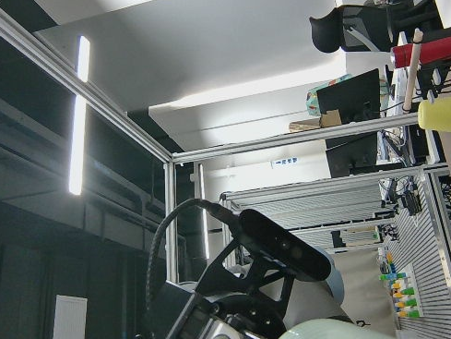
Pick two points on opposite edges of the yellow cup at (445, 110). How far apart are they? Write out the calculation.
True size ≈ 6.4 cm
Opposite edges: (445, 97), (445, 130)
Size in the image = 130 - 97 = 33 px
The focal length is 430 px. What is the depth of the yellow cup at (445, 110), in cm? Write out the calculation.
Distance from the camera = focal length · true size / size in the image = 430 · 6.4 / 33 = 83.4 cm
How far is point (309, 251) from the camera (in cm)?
34.3
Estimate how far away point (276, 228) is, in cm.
34.0
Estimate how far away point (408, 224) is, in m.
2.477
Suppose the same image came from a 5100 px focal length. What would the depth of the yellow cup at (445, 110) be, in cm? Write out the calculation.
Distance from the camera = focal length · true size / size in the image = 5100 · 6.4 / 33 = 989.1 cm
